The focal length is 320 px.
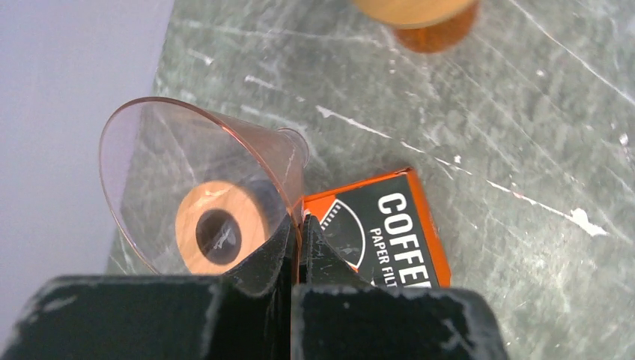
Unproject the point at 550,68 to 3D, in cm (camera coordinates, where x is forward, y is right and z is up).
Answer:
(31.2, 22.8, 11.1)

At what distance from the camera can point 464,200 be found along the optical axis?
1.157 ft

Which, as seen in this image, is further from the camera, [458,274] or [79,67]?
[79,67]

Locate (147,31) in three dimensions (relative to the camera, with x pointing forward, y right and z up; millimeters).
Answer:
(464, -246, 218)

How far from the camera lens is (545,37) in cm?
31.1

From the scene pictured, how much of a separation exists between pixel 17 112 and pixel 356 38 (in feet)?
1.341

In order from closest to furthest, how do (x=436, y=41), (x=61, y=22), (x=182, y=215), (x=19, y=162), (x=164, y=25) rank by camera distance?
(x=182, y=215) < (x=436, y=41) < (x=61, y=22) < (x=19, y=162) < (x=164, y=25)

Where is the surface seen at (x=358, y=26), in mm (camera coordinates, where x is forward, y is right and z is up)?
(377, 49, 182)

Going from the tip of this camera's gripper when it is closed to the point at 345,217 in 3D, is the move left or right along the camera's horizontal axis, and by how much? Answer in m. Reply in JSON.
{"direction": "right", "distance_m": 0.037}

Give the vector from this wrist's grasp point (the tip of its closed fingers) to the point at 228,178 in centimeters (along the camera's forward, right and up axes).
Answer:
(6.0, -5.1, 1.9)

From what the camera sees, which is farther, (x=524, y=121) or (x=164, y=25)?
(x=164, y=25)

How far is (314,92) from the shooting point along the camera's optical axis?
0.405m

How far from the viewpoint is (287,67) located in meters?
0.415

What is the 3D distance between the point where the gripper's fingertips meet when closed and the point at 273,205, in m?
0.077

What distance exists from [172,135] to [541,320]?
0.393 meters

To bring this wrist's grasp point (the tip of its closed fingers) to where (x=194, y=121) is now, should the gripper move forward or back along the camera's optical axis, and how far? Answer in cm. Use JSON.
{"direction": "forward", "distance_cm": 2.8}

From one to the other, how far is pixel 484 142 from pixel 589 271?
0.161 meters

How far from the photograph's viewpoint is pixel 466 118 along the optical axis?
1.129ft

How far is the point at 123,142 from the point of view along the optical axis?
0.163m

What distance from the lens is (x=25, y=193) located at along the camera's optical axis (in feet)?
1.393

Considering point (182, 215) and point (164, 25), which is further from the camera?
point (164, 25)

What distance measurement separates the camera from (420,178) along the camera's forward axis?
1.206 ft

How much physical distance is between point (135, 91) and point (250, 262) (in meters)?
0.507

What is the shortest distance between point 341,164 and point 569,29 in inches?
10.31

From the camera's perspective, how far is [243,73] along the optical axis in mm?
440

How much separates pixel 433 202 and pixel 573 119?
154 millimetres

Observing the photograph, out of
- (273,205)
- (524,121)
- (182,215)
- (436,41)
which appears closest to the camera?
(182,215)
